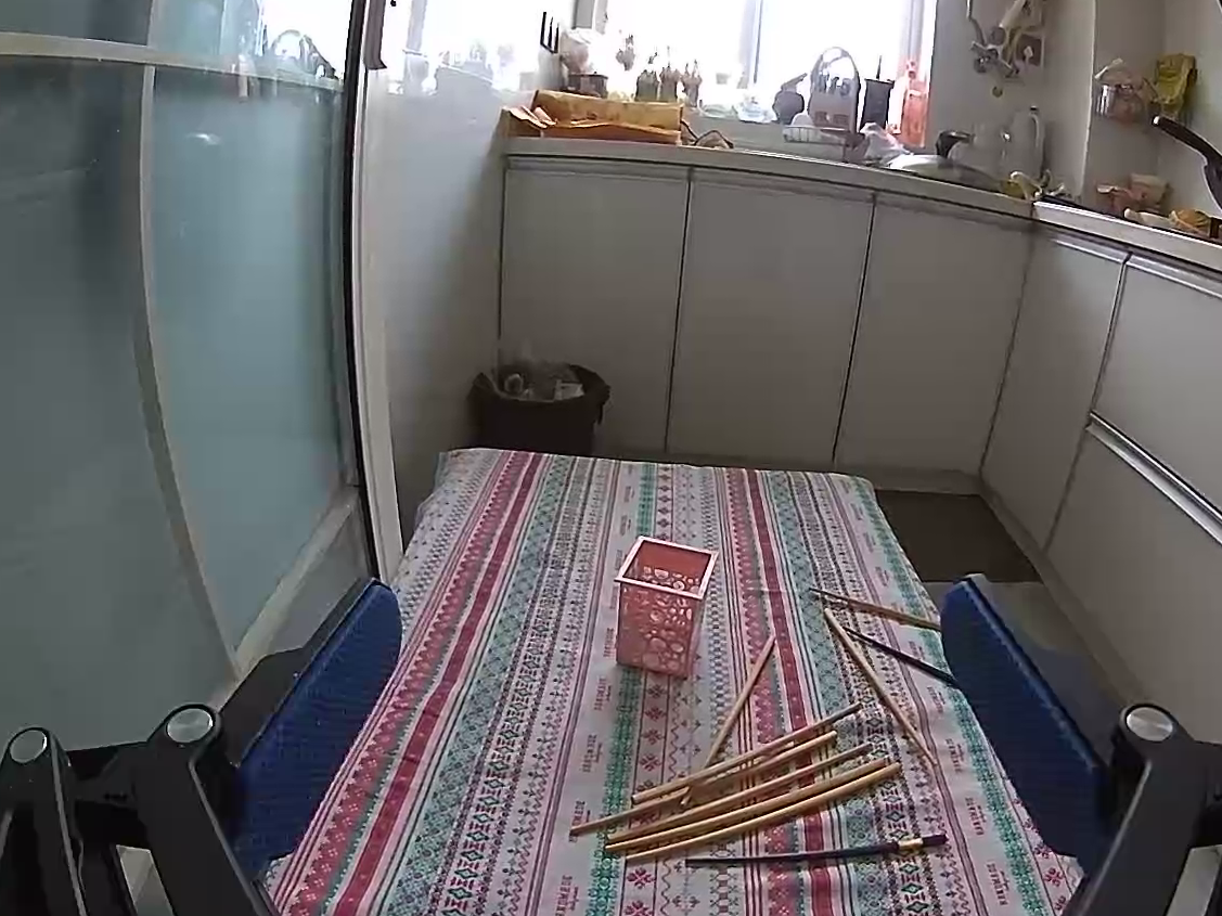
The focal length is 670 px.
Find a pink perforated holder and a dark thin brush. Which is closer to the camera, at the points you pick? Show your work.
Pink perforated holder: pixel (664, 603), depth: about 55.1 cm
Dark thin brush: pixel (818, 856), depth: about 39.6 cm
Depths: 39.6 < 55.1
Closer: dark thin brush
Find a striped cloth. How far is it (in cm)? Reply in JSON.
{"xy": [479, 787], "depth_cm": 42.9}
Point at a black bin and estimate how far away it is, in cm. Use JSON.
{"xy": [541, 407], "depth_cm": 125.2}
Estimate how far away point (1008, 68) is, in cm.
169.4
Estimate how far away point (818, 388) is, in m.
1.519
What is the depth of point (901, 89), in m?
1.814
